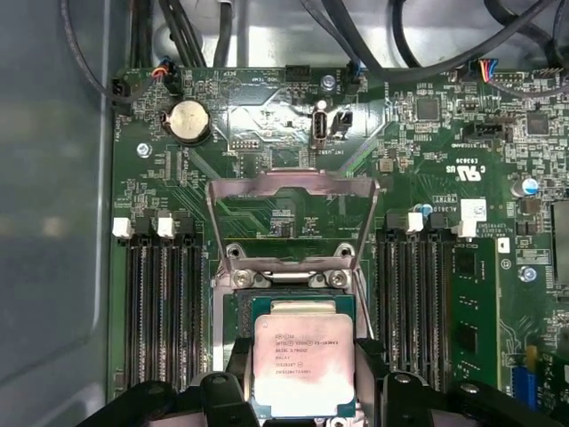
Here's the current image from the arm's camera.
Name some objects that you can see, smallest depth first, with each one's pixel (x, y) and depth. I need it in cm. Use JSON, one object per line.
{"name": "black cable", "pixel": [73, 44], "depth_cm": 14.2}
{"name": "green computer motherboard", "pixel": [460, 264], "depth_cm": 16.2}
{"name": "blue connector", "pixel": [524, 382], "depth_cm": 16.7}
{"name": "black cable", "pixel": [500, 37], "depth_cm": 17.0}
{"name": "black RAM slot", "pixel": [425, 309], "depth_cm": 17.3}
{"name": "black RAM slot", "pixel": [132, 312], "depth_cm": 17.3}
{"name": "black RAM slot", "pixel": [151, 313], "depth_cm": 17.3}
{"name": "black cable", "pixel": [500, 13], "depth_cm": 17.4}
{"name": "black RAM slot", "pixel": [196, 289], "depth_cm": 17.4}
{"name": "black RAM slot", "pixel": [404, 264], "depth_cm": 17.4}
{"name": "silver coin cell battery", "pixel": [188, 122], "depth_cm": 17.5}
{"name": "metal CPU socket bracket", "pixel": [316, 182], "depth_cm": 18.0}
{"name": "black cable", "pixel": [401, 43], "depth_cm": 18.9}
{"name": "black cable", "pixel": [177, 36], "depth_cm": 19.2}
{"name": "black cable", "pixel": [188, 30], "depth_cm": 19.3}
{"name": "black cable", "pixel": [134, 42], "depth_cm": 19.8}
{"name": "black cable", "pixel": [222, 53], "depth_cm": 19.8}
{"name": "black cable", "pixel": [145, 45], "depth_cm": 19.8}

